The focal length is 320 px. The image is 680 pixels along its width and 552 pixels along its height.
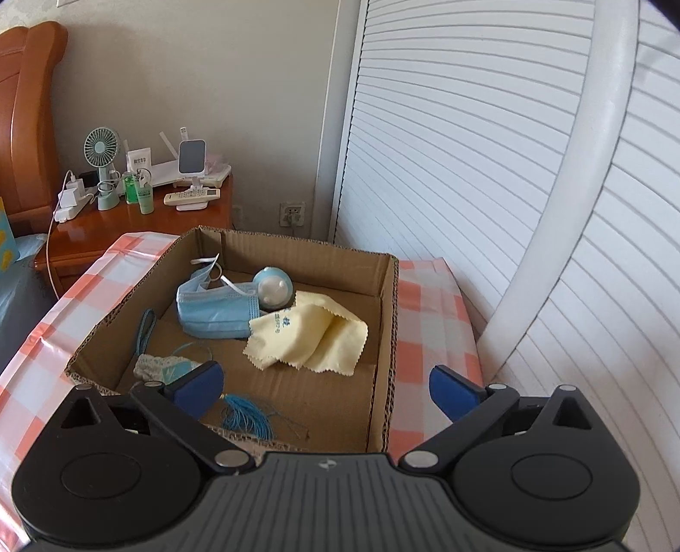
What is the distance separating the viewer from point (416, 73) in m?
0.52

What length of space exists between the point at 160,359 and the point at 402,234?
20.27 inches

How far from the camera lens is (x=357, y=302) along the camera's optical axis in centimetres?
38.9

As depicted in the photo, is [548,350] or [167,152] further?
[167,152]

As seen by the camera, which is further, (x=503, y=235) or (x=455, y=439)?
(x=503, y=235)

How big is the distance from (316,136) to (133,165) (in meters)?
0.56

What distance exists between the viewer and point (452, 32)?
0.39 m

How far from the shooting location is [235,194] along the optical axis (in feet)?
3.21

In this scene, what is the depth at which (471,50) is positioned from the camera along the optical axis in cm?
36.3

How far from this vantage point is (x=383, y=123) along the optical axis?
0.68 m

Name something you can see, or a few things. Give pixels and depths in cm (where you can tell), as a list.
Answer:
- yellow cloth [313, 336]: 30.0 cm
- small blue-and-white ball [274, 291]: 33.1 cm
- blue face mask [213, 308]: 29.9 cm
- cardboard box [384, 341]

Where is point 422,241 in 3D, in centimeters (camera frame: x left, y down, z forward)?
(-15.1, -6.4, 57.5)

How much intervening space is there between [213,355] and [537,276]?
336mm

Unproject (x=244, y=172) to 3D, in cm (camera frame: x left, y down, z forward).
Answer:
(29.5, -32.9, 94.2)

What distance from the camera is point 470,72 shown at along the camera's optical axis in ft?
1.25

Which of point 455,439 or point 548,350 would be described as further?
point 548,350

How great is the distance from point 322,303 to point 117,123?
0.88m

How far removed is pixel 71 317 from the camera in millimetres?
307
